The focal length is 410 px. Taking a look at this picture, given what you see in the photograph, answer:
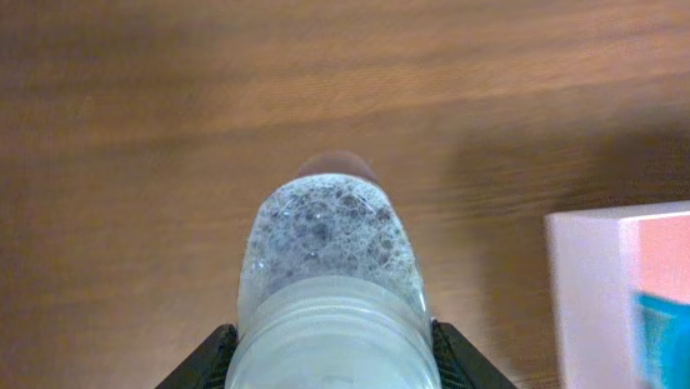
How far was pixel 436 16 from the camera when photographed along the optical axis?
0.34 m

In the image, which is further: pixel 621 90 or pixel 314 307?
pixel 621 90

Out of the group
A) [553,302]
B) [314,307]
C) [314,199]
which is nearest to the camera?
[314,307]

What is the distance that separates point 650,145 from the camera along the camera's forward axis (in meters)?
0.34

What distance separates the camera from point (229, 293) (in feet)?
1.10

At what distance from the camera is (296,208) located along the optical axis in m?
0.10

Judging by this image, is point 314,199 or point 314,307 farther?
point 314,199

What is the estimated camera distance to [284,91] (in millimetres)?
340

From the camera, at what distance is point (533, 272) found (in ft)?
1.10

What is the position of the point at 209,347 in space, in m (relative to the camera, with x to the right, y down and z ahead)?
(-0.027, 0.030, 0.079)

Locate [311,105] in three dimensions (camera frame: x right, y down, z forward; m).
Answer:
(-0.028, -0.074, 0.340)

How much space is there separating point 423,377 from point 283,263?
0.124 ft

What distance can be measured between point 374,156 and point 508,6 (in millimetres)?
168

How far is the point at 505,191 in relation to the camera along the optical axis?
1.106ft

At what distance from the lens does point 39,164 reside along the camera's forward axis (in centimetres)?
33.9

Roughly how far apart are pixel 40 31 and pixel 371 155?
301 millimetres

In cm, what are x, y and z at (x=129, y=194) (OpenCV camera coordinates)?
(-18.2, 0.0, 33.9)

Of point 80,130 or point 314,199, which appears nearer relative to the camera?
point 314,199

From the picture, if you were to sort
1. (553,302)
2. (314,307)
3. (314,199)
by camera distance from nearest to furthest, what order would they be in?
(314,307) → (314,199) → (553,302)

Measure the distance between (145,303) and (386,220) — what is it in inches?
12.21

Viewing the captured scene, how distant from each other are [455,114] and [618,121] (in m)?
0.14

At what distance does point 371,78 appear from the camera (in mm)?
340

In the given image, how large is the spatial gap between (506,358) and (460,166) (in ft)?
0.54
